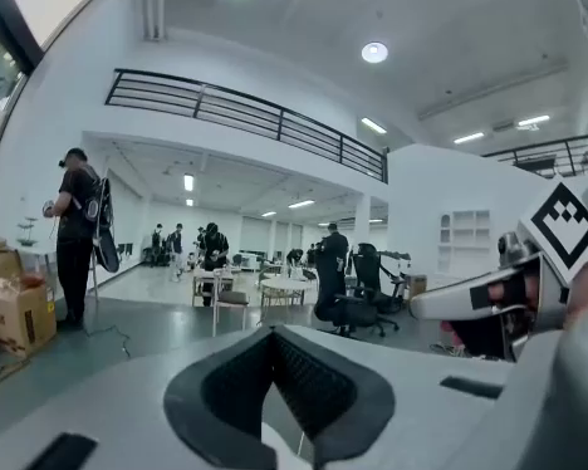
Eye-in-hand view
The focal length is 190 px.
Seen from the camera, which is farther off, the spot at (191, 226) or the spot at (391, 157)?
spot at (191, 226)
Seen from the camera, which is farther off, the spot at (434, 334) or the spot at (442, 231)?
spot at (442, 231)
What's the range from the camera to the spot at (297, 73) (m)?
3.59
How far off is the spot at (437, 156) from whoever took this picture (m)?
3.60
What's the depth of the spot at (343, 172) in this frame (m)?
3.93
